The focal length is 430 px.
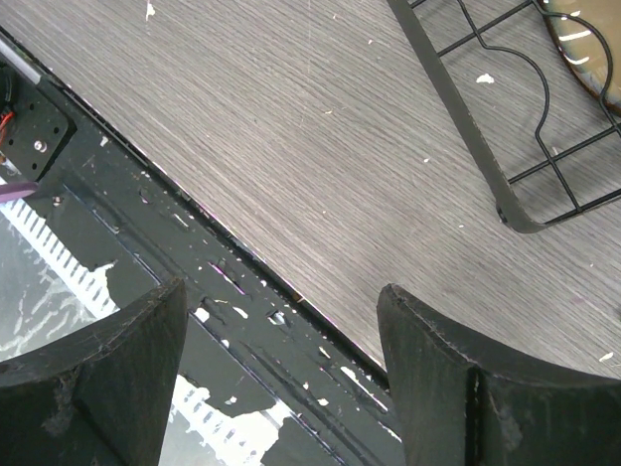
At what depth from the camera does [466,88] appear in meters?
0.29

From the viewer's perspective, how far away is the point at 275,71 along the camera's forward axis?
0.33m

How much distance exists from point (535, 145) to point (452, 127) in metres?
0.05

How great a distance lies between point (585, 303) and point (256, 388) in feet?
0.73

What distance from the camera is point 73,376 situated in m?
0.07

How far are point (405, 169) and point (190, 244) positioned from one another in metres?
0.17

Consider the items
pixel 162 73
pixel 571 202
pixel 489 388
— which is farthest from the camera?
pixel 162 73

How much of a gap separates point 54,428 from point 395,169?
0.27 m

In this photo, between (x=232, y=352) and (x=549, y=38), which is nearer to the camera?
(x=549, y=38)

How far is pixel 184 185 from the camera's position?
0.35m

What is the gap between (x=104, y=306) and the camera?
1.179ft

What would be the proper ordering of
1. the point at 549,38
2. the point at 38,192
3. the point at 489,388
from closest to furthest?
1. the point at 489,388
2. the point at 549,38
3. the point at 38,192

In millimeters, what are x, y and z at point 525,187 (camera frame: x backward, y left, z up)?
(-275, -134, 29)

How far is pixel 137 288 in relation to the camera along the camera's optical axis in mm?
349

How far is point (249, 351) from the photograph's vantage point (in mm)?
322

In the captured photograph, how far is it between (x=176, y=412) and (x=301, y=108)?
25.6 centimetres

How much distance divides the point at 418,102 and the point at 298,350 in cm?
19.3

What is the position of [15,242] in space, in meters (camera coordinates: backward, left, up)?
(-0.393, 0.282, -0.009)

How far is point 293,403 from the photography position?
30.9cm

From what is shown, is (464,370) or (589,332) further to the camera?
(589,332)

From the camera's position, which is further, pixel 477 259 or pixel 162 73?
pixel 162 73

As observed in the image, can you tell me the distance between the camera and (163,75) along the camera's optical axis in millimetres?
358

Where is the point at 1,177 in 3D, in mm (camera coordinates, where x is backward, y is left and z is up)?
(-394, 295, 53)
